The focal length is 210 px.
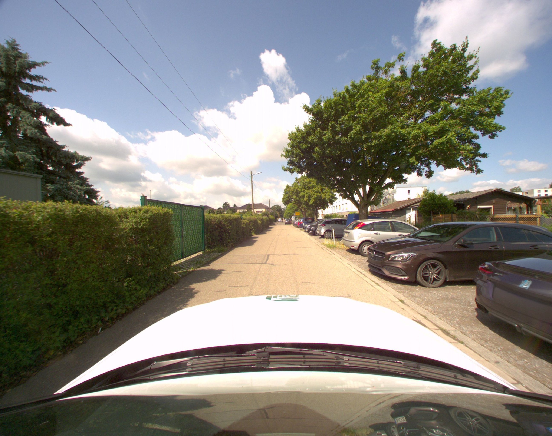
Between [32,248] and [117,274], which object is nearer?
[32,248]

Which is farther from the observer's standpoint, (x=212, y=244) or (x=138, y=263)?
(x=212, y=244)

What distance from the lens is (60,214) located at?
2518 millimetres

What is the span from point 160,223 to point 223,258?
12.1 feet

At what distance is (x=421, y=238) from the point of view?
5.39 metres

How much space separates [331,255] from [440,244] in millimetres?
4160

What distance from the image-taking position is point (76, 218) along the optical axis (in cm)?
277

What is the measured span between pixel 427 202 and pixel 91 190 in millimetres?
23485

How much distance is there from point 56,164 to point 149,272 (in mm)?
17014

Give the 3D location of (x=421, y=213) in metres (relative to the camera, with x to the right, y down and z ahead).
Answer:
(9.88, -0.24, 14.40)

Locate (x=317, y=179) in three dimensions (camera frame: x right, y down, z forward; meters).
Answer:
(2.31, -2.27, 12.69)

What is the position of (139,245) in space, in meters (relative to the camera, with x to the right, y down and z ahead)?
(-2.90, 0.59, 4.26)

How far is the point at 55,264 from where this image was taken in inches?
99.1

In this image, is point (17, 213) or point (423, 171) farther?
point (423, 171)

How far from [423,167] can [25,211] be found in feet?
45.8

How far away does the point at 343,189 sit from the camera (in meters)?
11.7

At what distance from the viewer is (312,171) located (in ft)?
46.9

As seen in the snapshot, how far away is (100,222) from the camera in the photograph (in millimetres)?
3199

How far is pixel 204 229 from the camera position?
9.68 m

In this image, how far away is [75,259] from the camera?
2.74 meters

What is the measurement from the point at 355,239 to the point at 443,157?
4.61 m

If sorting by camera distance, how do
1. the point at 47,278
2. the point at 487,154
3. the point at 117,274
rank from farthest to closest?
the point at 487,154 → the point at 117,274 → the point at 47,278

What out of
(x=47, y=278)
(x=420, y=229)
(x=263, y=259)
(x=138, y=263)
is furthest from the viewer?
(x=263, y=259)
